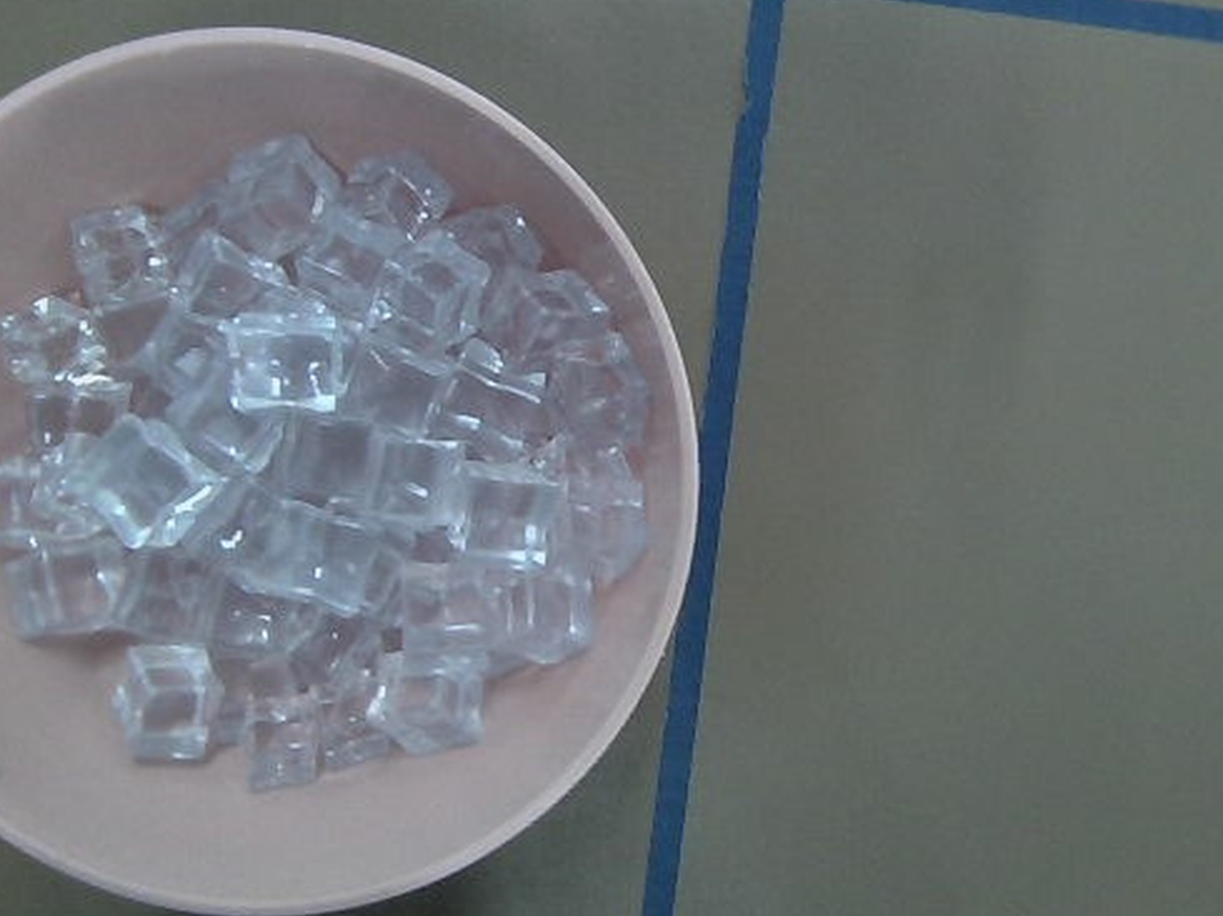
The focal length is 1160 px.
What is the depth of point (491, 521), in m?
0.31
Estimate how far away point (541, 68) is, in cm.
35.6
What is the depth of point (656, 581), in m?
0.28
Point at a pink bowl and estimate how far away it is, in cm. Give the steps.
Location: (11, 724)
Edges: (291, 33), (291, 912)
Apparent size = 912 − 33 = 879 px
Physical size ≈ 20.0 cm
Depth = focal length × physical size / apparent size = 1160 × 20.0 / 879 = 26.4 cm
